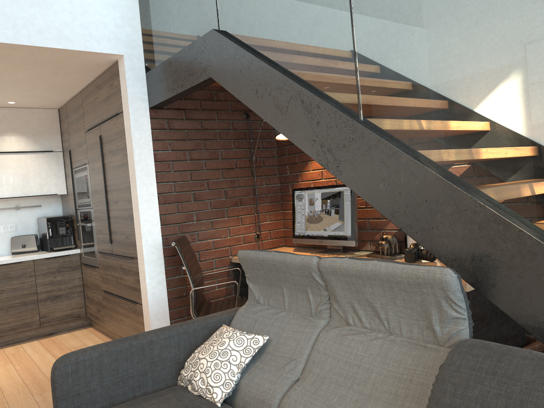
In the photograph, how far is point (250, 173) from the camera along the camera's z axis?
4.19m

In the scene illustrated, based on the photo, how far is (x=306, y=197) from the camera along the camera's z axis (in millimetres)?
3852

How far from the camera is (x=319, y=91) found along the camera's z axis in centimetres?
218

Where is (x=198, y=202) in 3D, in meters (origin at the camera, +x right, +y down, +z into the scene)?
(-0.60, -0.01, 3.87)

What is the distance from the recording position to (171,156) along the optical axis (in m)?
3.74

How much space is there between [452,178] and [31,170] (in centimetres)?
464

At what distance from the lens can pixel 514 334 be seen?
2.55 m

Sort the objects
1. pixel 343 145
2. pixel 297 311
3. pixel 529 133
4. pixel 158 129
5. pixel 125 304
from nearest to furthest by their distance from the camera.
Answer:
pixel 529 133
pixel 343 145
pixel 297 311
pixel 158 129
pixel 125 304

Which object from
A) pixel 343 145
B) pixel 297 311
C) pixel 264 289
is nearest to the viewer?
pixel 343 145

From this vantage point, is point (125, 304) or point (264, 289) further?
point (125, 304)

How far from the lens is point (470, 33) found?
5.18 feet

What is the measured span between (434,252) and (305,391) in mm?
726

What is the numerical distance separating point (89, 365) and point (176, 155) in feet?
6.64

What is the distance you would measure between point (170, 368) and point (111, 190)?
2.15 metres

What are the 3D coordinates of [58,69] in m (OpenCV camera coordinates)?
(-1.70, -1.07, 3.75)

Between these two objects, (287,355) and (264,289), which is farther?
(264,289)

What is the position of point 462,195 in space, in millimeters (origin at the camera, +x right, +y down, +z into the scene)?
(651, -28, 1609)

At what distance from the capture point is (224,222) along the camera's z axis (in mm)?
4016

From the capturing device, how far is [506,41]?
149cm

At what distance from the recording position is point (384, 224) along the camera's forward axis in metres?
3.42

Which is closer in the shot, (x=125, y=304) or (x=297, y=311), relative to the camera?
(x=297, y=311)

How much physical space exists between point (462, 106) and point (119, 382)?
1848 millimetres

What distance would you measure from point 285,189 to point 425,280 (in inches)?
110
